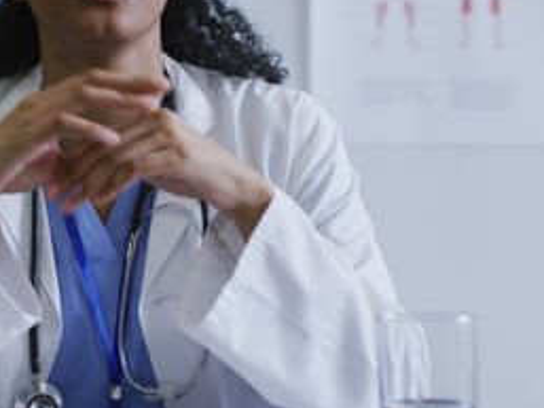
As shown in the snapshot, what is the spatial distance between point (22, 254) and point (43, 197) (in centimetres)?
8

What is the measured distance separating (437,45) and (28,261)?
1.67m

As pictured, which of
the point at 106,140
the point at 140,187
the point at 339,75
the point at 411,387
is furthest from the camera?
the point at 339,75

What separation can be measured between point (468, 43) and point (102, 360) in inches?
68.9

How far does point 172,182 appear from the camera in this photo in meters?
1.21

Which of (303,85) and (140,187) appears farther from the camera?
(303,85)

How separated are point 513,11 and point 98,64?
163 centimetres

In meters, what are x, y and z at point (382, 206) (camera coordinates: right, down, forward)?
(0.25, 0.00, 2.82)

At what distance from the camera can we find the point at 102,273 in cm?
137

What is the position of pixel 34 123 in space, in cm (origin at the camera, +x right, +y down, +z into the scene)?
(-23, -8, 115)

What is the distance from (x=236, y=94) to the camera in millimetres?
1555

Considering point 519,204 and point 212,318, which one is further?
point 519,204

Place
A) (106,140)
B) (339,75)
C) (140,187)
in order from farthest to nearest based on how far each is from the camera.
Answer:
(339,75) → (140,187) → (106,140)

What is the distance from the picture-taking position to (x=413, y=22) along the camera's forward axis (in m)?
2.83

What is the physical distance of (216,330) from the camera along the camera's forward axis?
1174mm

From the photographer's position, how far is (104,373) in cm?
130

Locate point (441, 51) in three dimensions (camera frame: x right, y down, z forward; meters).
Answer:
(0.39, -0.36, 2.83)

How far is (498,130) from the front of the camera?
9.34 feet

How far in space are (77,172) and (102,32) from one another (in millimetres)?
218

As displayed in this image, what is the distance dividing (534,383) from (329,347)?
1.77 meters

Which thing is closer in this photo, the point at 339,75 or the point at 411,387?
the point at 411,387

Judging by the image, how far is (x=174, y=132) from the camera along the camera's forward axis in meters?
1.19

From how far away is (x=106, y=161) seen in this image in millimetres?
1179
